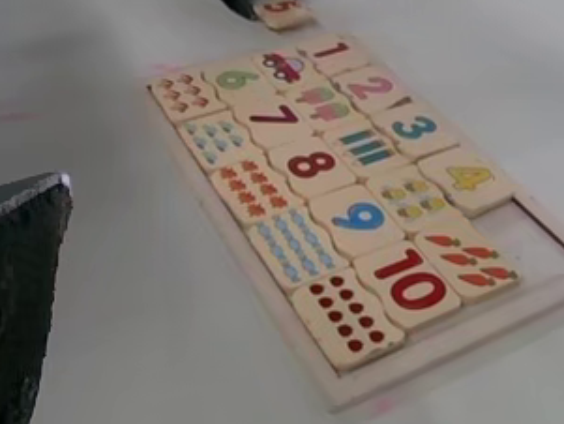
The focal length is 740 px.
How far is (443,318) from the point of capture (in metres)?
0.27

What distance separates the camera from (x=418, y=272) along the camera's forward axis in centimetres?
27.9

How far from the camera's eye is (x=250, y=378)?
0.810 ft

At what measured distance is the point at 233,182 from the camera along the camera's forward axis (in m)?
0.31

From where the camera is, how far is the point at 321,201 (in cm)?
30.4

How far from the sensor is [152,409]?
0.24 m

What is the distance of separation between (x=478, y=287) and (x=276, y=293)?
0.07 m

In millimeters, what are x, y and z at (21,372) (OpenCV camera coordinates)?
(-29, 18, 83)

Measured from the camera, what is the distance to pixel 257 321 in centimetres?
26.3

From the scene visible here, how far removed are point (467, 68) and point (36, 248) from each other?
0.33 metres

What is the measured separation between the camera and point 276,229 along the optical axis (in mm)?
292

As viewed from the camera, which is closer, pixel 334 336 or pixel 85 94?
pixel 334 336

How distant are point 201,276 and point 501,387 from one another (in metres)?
0.11

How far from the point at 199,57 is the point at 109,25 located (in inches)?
2.44

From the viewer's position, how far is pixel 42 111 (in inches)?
13.65

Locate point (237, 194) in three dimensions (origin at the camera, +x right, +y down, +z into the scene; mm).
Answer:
(-19, -8, 306)

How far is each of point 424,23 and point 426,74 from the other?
0.175 ft

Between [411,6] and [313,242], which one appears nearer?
[313,242]

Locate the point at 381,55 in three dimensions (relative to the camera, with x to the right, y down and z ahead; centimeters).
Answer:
(5.4, -8.5, 39.3)

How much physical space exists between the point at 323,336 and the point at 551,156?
151 millimetres

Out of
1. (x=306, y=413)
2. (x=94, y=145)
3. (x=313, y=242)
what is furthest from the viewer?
(x=94, y=145)

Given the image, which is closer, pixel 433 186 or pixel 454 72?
pixel 433 186

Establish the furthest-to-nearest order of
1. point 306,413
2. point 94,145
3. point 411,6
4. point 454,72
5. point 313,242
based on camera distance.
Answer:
point 411,6 → point 454,72 → point 94,145 → point 313,242 → point 306,413
